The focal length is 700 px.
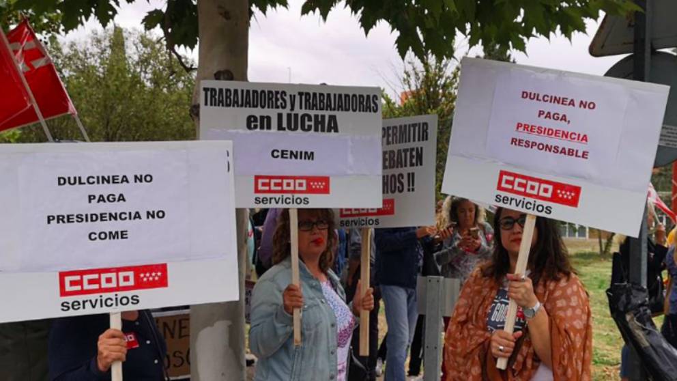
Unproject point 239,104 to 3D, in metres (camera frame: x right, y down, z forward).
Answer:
(-0.44, -0.38, 3.12)

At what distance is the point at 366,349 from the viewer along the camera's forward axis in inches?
141

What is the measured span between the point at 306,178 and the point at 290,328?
2.20 ft

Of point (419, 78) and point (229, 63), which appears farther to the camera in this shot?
point (419, 78)

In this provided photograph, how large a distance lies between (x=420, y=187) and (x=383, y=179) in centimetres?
24

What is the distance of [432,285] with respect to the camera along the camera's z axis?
452 centimetres

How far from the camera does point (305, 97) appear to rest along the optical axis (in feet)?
10.5

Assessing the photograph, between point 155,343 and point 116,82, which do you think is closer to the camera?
point 155,343

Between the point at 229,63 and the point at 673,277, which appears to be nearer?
the point at 229,63

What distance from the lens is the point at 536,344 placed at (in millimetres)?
2844

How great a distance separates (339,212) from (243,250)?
561mm

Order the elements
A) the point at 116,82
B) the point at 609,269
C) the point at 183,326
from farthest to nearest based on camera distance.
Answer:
the point at 116,82, the point at 609,269, the point at 183,326

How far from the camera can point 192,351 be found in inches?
139

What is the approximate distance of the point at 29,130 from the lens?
79.0 ft

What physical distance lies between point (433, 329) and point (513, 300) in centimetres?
184

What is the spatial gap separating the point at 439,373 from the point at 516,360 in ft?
6.06

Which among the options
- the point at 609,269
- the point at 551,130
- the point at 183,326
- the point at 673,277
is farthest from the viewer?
the point at 609,269

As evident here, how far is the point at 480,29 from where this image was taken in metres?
3.93

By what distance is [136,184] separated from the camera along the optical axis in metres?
2.39

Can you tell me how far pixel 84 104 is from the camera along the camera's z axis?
1045 inches

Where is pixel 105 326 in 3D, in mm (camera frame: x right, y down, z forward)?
(-889, 517, 2682)

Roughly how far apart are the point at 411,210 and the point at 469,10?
119cm

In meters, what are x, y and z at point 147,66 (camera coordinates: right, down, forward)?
(-7.65, -4.97, 28.20)
